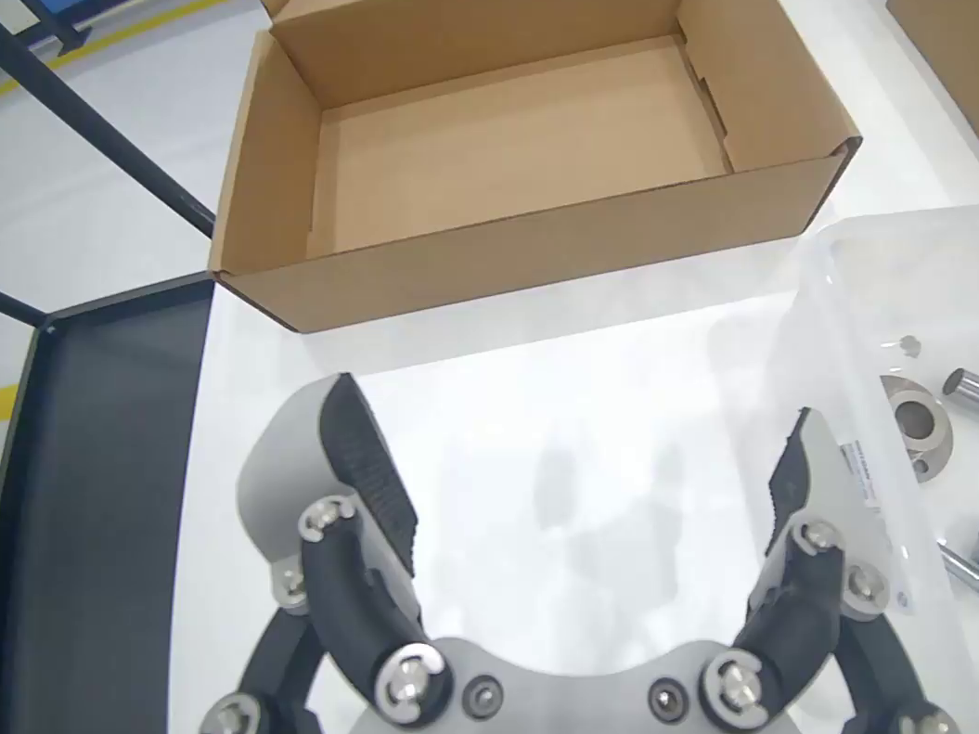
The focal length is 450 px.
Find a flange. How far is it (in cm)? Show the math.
Location: (919, 431)
Endpoints: (907, 379), (940, 470)
Size in the image = √((940 - 907)² + (470 - 379)²) = 97 px
True size ≈ 4.7 cm
Distance from the camera = focal length · true size / size in the image = 450 · 4.7 / 97 = 21.8 cm
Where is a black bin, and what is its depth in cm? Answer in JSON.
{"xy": [80, 501], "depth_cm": 39.9}
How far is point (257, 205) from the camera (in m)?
0.25
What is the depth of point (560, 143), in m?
0.31
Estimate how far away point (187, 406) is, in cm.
42.4
